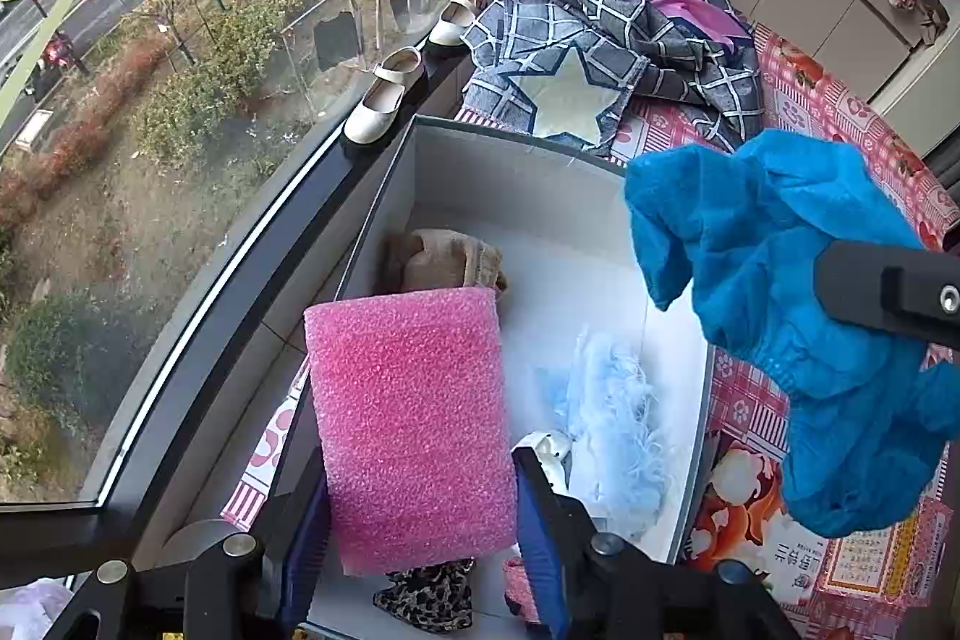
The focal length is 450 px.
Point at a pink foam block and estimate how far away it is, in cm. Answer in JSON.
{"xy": [411, 426], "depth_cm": 10.2}
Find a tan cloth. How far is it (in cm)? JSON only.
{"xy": [448, 263], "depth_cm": 25.7}
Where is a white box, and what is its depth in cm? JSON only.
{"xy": [484, 180], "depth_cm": 28.6}
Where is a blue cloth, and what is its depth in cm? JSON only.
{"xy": [795, 318], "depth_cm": 7.1}
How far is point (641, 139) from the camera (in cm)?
35.6
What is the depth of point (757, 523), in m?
0.211
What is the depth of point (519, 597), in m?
0.227
